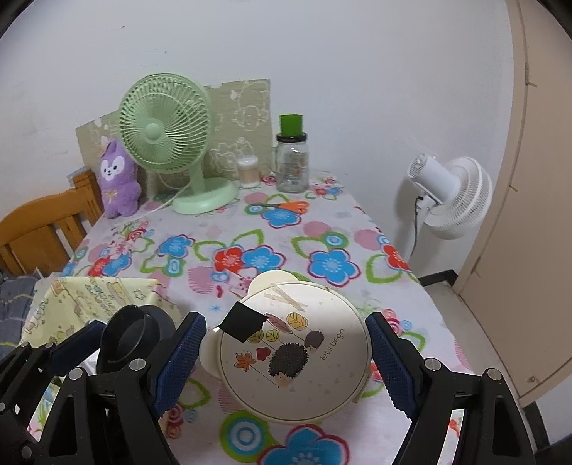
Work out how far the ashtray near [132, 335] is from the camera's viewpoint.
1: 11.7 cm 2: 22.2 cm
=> 1
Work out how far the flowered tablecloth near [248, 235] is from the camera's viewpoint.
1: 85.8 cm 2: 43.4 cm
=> 2
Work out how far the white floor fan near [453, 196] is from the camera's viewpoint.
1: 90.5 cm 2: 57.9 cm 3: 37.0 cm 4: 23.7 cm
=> 2
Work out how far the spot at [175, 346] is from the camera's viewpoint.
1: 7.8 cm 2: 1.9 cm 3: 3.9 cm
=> 1
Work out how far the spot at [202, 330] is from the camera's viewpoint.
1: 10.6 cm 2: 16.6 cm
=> 1
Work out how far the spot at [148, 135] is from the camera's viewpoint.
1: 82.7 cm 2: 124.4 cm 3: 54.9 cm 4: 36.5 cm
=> 4
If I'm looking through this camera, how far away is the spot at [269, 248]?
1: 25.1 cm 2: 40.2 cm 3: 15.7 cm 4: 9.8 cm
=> 2
